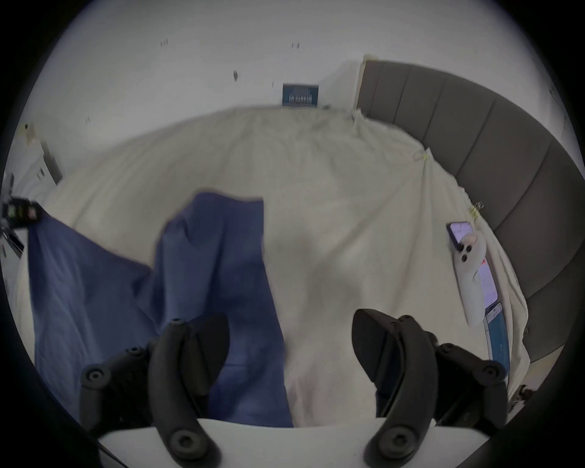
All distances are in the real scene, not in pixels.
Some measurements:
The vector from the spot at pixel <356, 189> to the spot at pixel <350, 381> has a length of 10 in.
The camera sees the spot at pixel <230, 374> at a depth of 5 in.
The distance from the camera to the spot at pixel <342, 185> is 10 in.
